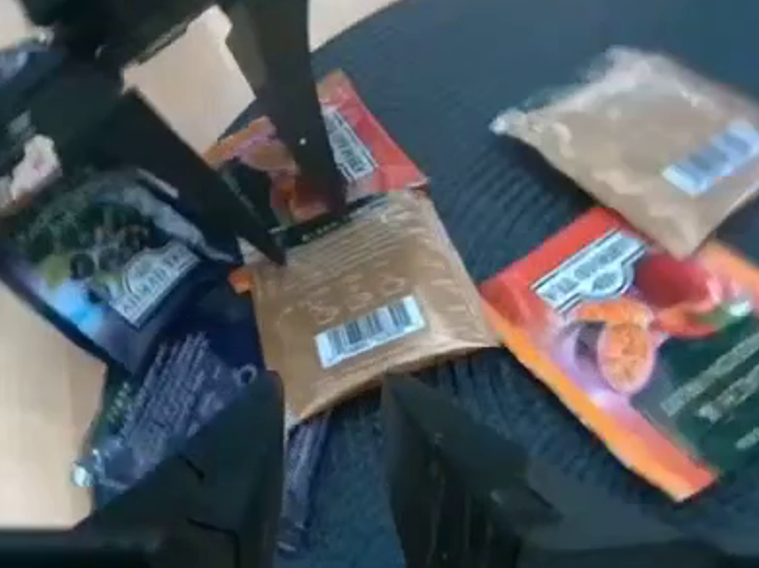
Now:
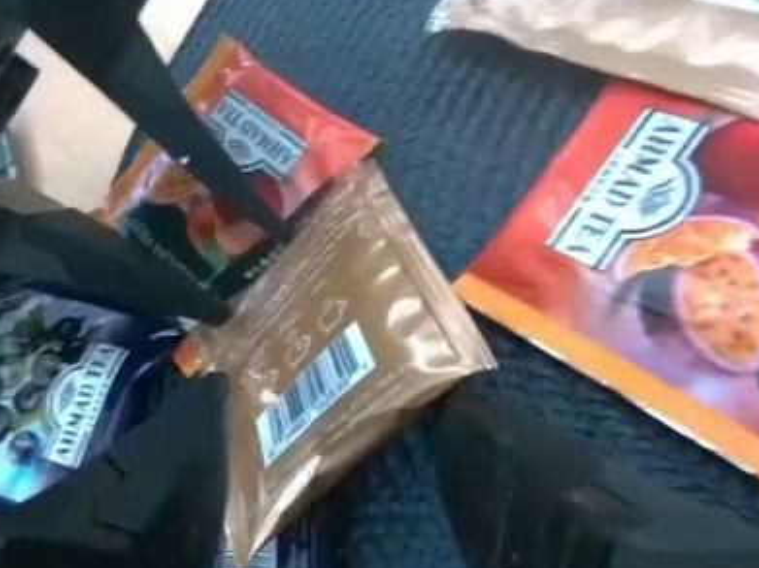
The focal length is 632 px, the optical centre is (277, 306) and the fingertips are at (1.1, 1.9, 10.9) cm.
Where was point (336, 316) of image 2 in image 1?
[396, 288]
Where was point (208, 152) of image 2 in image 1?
[319, 144]
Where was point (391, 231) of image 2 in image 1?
[442, 246]
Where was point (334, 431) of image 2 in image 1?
[387, 357]
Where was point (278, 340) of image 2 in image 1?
[338, 289]
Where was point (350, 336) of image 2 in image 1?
[406, 303]
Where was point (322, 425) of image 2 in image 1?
[378, 352]
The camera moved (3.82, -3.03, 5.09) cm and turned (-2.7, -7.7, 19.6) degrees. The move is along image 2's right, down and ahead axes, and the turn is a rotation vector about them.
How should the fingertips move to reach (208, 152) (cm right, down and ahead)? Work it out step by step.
Match in image 1: (319, 144)
Lens distortion: small
With the camera's turn undone = (319, 144) rotated by (2.7, 7.7, -19.6) degrees = (341, 91)
Disparity in x = 341 - 208 = 133 px
Pixels from centre = 341 - 277 = 64 px
Depth = (focal length * move right - pixels from centre * move ahead) / disparity = (632 * 3.82 - 64 * 5.09) / 133 = (2414.24 - 325.76) / 133 = 2088.48 / 133 = 15.7 cm
Right of the camera = (x - centre x) * depth / focal length = (208 - 277) * 15.7 / 632 = -1.7 cm
Down from the camera = (y - centre y) * depth / focal length = (152 - 306) * 15.7 / 632 = -3.8 cm
Offset = (right, down, depth) - fingertips = (-1.7, -3.8, 15.7) - (1.1, 1.9, 10.9) = (-2.8, -5.7, 4.8) cm
Between the fingers? no
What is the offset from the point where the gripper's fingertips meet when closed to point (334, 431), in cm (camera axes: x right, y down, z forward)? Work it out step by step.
Match in image 1: (387, 357)
Lens distortion: small
With the camera's turn undone = (387, 357) rotated by (2.7, 7.7, -19.6) degrees = (481, 273)
Disparity in y = 273 - 431 = -158 px
Pixels from centre = 273 - 306 = -33 px
Depth = (focal length * move down - pixels from centre * move ahead) / disparity = (632 * (-3.03) - (-33) * 5.09) / (-158) = (-1914.96 - (-167.97)) / (-158) = -1746.99 / (-158) = 11.1 cm
Right of the camera = (x - centre x) * depth / focal length = (334 - 277) * 11.1 / 632 = 1.0 cm
Down from the camera = (y - centre y) * depth / focal length = (431 - 306) * 11.1 / 632 = 2.2 cm
Offset = (right, down, depth) - fingertips = (1.0, 2.2, 11.1) - (1.1, 1.9, 10.9) = (-0.1, 0.3, 0.2) cm
Between the fingers? yes
